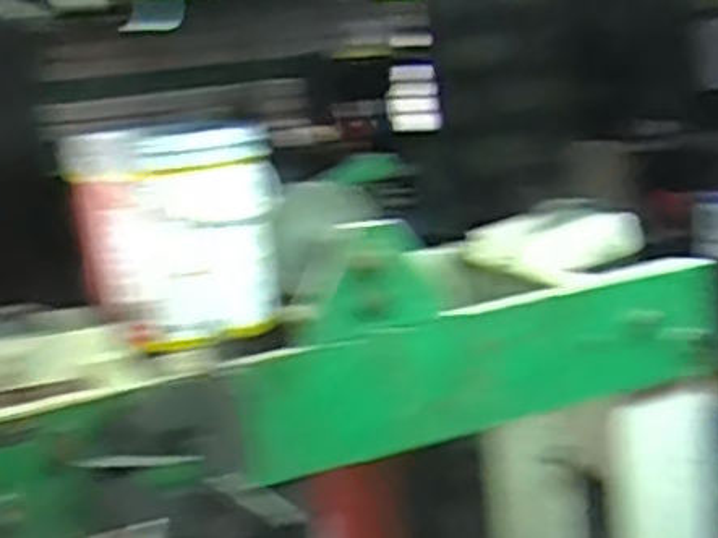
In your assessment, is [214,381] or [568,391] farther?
[568,391]

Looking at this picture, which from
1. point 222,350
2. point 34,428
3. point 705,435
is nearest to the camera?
point 34,428

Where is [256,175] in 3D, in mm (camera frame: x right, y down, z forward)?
(-105, -95, 942)

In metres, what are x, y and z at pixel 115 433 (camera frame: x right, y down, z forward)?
(-0.204, 0.138, 0.770)

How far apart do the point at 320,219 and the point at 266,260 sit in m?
0.08

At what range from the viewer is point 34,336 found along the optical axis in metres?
0.88

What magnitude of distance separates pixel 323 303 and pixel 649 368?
0.38 meters

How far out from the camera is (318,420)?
917 millimetres

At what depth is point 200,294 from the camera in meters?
0.90

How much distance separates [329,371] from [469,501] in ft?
1.87

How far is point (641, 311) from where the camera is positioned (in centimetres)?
96.0

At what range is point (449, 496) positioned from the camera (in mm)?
1382

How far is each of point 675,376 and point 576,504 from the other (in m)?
0.42

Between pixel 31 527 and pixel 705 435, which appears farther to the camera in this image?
pixel 705 435

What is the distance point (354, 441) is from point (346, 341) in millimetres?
108

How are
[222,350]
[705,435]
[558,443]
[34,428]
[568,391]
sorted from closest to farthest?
[34,428] → [222,350] → [568,391] → [705,435] → [558,443]

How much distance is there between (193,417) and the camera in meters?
0.78

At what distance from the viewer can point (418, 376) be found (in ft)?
3.00

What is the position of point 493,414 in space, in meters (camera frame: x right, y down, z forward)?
(0.137, 0.148, 0.941)

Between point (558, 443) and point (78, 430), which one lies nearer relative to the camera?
point (78, 430)

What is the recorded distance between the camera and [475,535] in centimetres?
139.8

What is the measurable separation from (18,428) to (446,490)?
0.77 meters

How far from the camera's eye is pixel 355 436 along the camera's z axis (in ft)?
3.03
